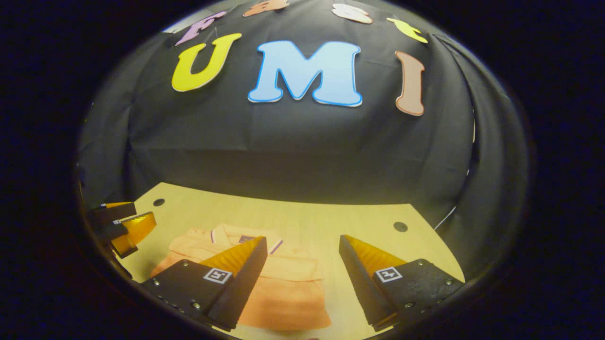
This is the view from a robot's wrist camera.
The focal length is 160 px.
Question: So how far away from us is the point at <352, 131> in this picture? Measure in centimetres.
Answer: 42.2 cm

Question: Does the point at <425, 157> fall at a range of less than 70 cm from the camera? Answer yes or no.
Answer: yes

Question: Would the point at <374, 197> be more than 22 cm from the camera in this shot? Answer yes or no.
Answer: yes

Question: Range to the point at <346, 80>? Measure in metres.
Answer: 0.357 m

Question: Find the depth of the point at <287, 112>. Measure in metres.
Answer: 0.402 m

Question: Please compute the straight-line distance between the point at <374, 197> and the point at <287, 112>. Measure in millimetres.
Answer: 447 mm

